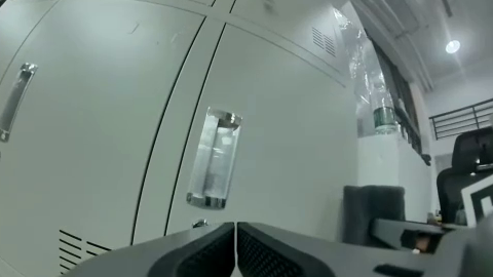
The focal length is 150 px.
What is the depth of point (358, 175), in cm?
27.0
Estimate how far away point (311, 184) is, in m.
0.199
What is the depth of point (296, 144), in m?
0.201
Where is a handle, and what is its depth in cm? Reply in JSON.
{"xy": [218, 141], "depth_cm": 16.9}
